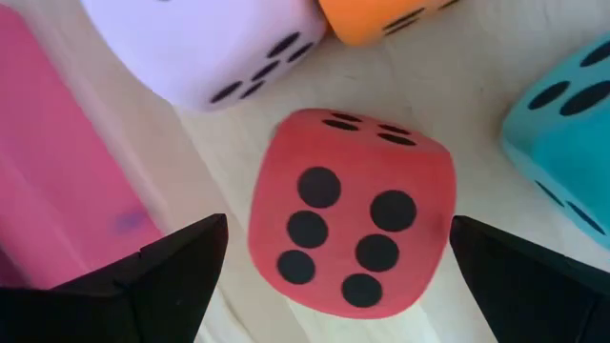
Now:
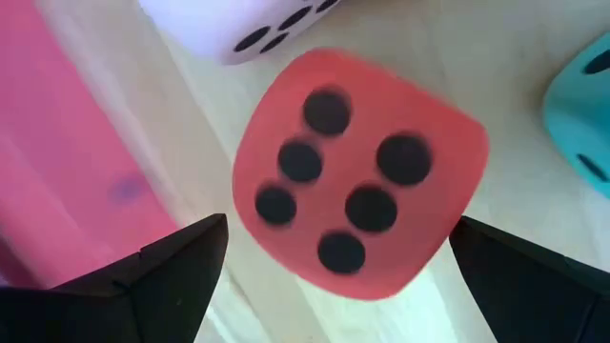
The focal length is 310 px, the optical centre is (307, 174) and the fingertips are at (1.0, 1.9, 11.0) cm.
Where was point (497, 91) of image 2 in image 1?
[460, 122]
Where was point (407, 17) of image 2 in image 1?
[374, 60]
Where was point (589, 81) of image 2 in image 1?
[534, 117]
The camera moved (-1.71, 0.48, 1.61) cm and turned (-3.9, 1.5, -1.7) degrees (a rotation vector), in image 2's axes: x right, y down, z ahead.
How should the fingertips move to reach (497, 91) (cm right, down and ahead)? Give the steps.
In image 1: (460, 122)
Lens distortion: small
Corrected for the turn = (460, 122) rotated by (3.9, -1.5, 1.7) degrees = (454, 105)
Parallax in x = 454 - 497 = -43 px
Pixels from centre = 454 - 307 = 147 px
Depth = (focal length · move right - pixels from centre · move ahead) / parallax = (310 · (-1.71) - 147 · 1.61) / (-43) = (-530.1 - 236.67) / (-43) = -766.77 / (-43) = 17.8 cm
Right of the camera = (x - centre x) · depth / focal length = (497 - 307) · 17.8 / 310 = 10.9 cm
Down from the camera = (y - centre y) · depth / focal length = (91 - 174) · 17.8 / 310 = -4.8 cm
Offset = (right, down, depth) - fingertips = (10.9, -4.8, 17.8) - (1.0, 1.9, 11.0) = (9.9, -6.7, 6.8) cm
Is that point where the fingertips would close? no
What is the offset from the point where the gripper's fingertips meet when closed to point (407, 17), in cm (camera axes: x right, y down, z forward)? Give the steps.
In image 1: (374, 60)
Lens distortion: small
Corrected for the turn = (374, 60) rotated by (3.9, -1.5, 1.7) degrees = (371, 38)
Parallax in x = 371 - 407 = -36 px
Pixels from centre = 371 - 307 = 64 px
Depth = (focal length · move right - pixels from centre · move ahead) / parallax = (310 · (-1.71) - 64 · 1.61) / (-36) = (-530.1 - 103.04) / (-36) = -633.14 / (-36) = 17.6 cm
Right of the camera = (x - centre x) · depth / focal length = (407 - 307) · 17.6 / 310 = 5.7 cm
Down from the camera = (y - centre y) · depth / focal length = (17 - 174) · 17.6 / 310 = -8.9 cm
Offset = (right, down, depth) - fingertips = (5.7, -8.9, 17.6) - (1.0, 1.9, 11.0) = (4.7, -10.8, 6.6) cm
Is that point where the fingertips would close? no
